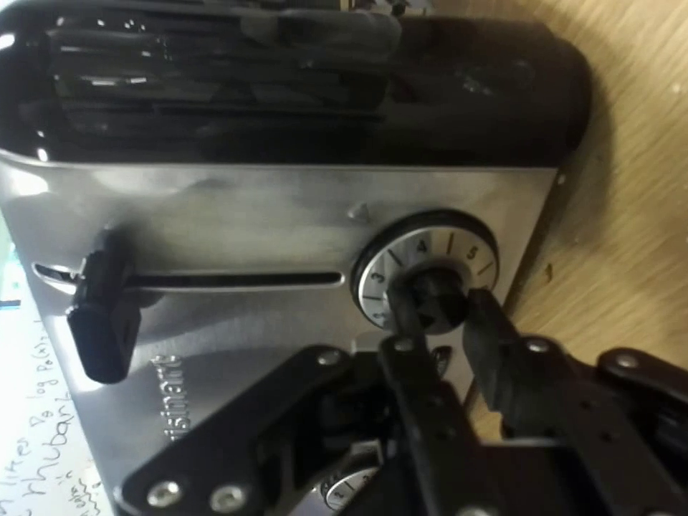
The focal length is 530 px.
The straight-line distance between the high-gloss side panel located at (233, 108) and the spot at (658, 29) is 11.3 cm.
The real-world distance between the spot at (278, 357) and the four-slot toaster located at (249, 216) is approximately 6.1 cm.
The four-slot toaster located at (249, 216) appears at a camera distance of 14.6 cm.
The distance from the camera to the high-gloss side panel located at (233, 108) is 13.2 cm.
